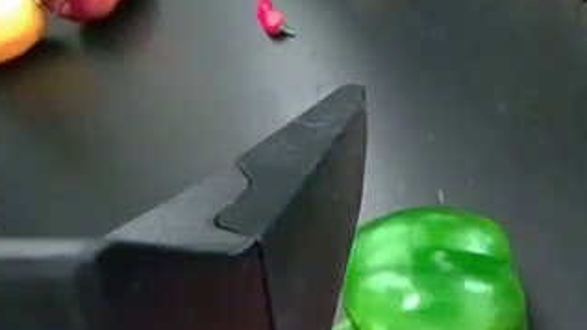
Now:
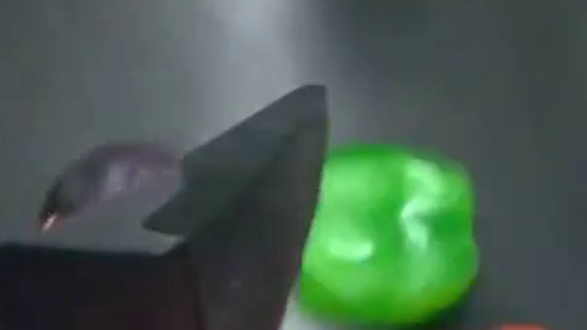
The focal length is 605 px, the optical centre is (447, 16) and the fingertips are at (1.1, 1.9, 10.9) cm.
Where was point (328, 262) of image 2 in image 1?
[391, 316]
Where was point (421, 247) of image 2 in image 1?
[470, 291]
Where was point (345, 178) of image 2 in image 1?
[395, 243]
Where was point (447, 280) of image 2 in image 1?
[501, 321]
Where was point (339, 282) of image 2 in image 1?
out of view
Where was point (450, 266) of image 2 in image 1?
[499, 306]
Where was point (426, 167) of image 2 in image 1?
[464, 222]
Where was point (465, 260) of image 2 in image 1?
[512, 299]
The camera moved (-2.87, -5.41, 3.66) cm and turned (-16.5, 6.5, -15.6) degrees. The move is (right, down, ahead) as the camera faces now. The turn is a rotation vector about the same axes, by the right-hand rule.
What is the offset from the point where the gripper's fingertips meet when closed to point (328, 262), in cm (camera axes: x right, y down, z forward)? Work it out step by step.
Match in image 1: (391, 316)
Lens distortion: small
Without the rotation = (391, 316) rotated by (16.5, -6.5, 15.6) degrees = (278, 95)
Shift in y = 95 − 262 = -167 px
Pixels from centre = 95 − 16 = 79 px
Depth = (focal length × move down − pixels from centre × move ahead) / shift = (605 × (-5.41) − 79 × 3.66) / (-167) = (-3273.05 − 289.14) / (-167) = -3562.19 / (-167) = 21.3 cm
Right of the camera = (x − centre x) × depth / focal length = (328 − 447) × 21.3 / 605 = -4.2 cm
Down from the camera = (y − centre y) × depth / focal length = (262 − 16) × 21.3 / 605 = 8.7 cm
Offset = (right, down, depth) − fingertips = (-4.2, 8.7, 21.3) − (1.1, 1.9, 10.9) = (-5.3, 6.8, 10.4) cm
Between the fingers? no
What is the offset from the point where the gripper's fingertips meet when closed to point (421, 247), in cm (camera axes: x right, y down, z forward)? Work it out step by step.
Match in image 1: (470, 291)
Lens distortion: small
Without the rotation = (470, 291) rotated by (16.5, -6.5, 15.6) degrees = (356, 91)
Shift in y = 91 − 247 = -156 px
Pixels from centre = 91 − 16 = 75 px
Depth = (focal length × move down − pixels from centre × move ahead) / shift = (605 × (-5.41) − 75 × 3.66) / (-156) = (-3273.05 − 274.5) / (-156) = -3547.55 / (-156) = 22.7 cm
Right of the camera = (x − centre x) × depth / focal length = (421 − 447) × 22.7 / 605 = -1.0 cm
Down from the camera = (y − centre y) × depth / focal length = (247 − 16) × 22.7 / 605 = 8.7 cm
Offset = (right, down, depth) − fingertips = (-1.0, 8.7, 22.7) − (1.1, 1.9, 10.9) = (-2.1, 6.8, 11.8) cm
Between the fingers? no
